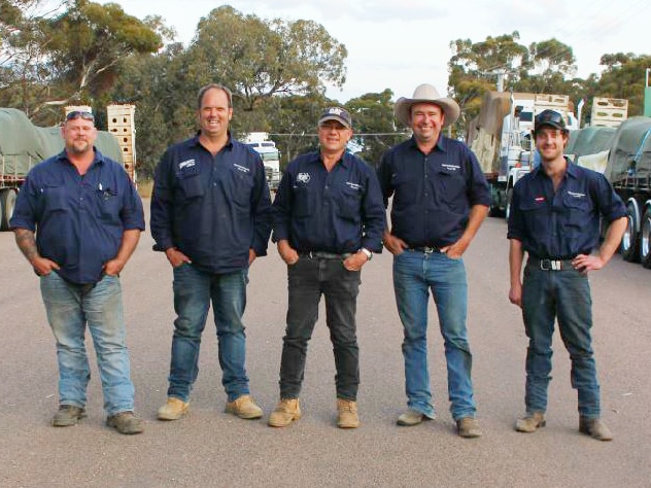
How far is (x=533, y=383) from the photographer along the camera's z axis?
6.02m

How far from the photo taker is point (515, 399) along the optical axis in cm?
669

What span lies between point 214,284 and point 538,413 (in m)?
2.16

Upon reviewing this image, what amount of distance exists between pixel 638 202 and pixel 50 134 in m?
17.1

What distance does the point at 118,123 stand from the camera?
35616 millimetres

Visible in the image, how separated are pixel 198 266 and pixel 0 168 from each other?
18.2 metres

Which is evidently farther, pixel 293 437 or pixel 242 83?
pixel 242 83

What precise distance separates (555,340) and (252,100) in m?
52.8

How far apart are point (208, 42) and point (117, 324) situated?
162 feet

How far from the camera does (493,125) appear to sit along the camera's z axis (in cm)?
3500

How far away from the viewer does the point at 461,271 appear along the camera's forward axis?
6053 millimetres

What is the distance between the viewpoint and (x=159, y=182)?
6.11 m

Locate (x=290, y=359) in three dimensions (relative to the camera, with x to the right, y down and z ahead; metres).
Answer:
(-0.21, 0.72, 6.08)

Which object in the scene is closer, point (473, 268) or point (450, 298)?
point (450, 298)

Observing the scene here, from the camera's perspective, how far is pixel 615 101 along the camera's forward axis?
1222 inches

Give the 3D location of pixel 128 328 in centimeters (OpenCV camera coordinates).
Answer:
(-190, 82, 949)

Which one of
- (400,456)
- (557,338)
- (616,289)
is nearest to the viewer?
(400,456)

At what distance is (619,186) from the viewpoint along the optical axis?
732 inches

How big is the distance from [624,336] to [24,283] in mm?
7966

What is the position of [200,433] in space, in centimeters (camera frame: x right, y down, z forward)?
(-75, 113, 585)

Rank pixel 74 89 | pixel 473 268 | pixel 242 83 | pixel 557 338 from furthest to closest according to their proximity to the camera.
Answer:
pixel 242 83 > pixel 74 89 > pixel 473 268 > pixel 557 338

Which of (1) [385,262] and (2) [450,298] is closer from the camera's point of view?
(2) [450,298]

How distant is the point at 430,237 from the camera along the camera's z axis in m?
5.96
